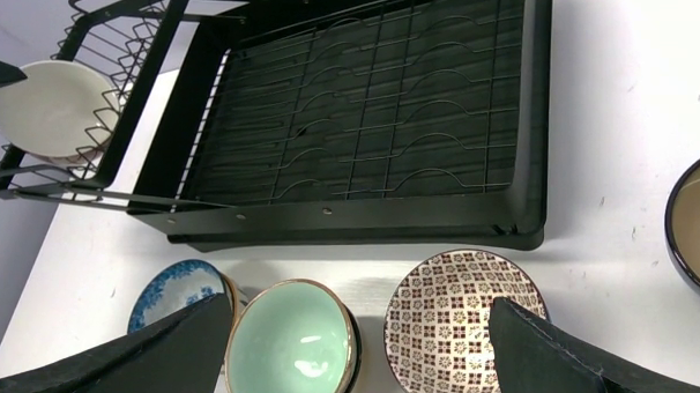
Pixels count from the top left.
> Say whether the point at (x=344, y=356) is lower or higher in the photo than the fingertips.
Lower
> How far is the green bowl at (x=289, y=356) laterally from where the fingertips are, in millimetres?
Left by 69 millimetres
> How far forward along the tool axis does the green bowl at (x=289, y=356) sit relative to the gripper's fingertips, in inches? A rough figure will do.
Roughly 4 inches
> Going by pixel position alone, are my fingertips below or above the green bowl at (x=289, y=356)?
Above
